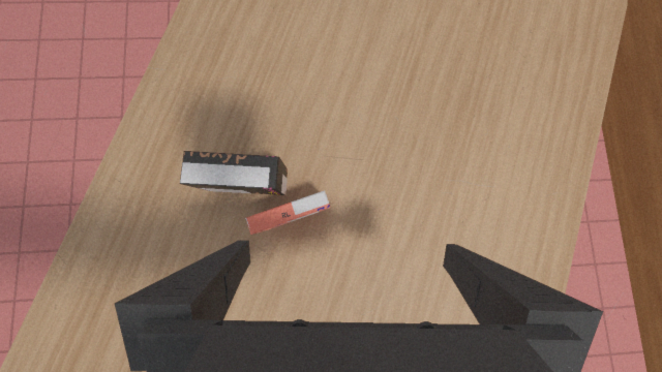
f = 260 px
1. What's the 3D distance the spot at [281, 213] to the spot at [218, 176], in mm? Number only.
46
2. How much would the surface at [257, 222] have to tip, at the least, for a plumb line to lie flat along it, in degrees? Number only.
90
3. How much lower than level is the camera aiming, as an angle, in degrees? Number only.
83
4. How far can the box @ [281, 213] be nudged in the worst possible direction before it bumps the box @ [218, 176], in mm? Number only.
10
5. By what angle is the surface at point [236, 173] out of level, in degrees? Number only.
0
